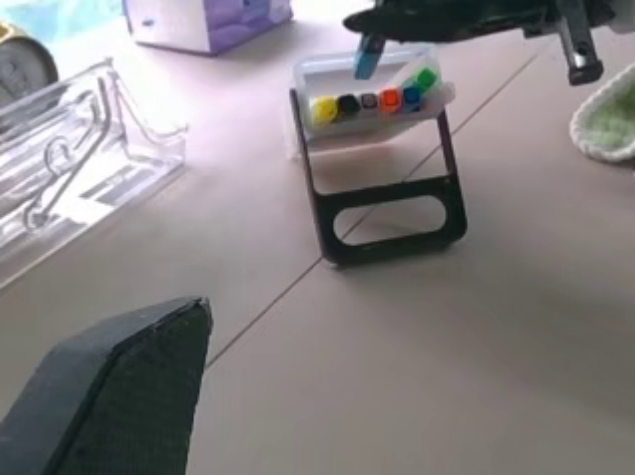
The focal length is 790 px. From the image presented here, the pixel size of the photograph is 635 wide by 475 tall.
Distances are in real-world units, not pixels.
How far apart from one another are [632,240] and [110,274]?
10.22 inches

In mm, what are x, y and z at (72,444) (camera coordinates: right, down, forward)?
(-20, 17, 67)

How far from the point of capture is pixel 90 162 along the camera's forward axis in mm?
473

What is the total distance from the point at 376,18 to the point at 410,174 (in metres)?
0.11

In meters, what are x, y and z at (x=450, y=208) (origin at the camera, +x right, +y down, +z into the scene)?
(0.068, -0.014, 0.398)

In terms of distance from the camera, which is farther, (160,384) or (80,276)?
(80,276)

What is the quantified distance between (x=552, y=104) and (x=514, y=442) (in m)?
0.30

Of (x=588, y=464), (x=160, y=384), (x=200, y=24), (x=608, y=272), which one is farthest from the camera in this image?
(x=200, y=24)

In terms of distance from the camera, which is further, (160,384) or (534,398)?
(534,398)

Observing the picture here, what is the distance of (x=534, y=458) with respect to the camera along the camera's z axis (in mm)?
276

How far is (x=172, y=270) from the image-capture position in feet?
1.28

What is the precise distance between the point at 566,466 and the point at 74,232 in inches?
10.73

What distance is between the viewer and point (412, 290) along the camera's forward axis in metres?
0.37

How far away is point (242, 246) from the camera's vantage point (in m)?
0.40

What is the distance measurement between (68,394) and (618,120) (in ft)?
1.53

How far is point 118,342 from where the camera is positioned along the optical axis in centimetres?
8.0

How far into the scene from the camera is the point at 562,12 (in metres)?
0.31

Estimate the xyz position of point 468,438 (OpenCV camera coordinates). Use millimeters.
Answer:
(56, 75, 287)

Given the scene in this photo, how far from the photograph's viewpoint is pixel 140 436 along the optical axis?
0.08 m

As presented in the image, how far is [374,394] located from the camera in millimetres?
311

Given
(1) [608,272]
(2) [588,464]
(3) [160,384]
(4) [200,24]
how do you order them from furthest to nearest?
(4) [200,24]
(1) [608,272]
(2) [588,464]
(3) [160,384]

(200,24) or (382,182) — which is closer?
(382,182)

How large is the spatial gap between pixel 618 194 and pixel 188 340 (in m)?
0.38
